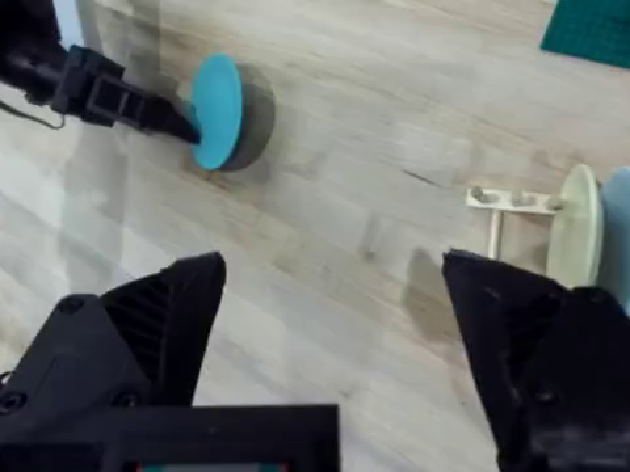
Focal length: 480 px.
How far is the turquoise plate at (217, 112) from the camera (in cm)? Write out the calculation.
Physical size ~ 11.7 cm
Edge pixels: (215, 53), (215, 169)
Size in the image = 169 - 53 = 116 px
Distance = focal length * physical size / size in the image = 480 * 11.7 / 116 = 48.4 cm
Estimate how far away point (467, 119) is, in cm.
41.3
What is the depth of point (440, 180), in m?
0.419
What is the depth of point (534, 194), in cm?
37.9
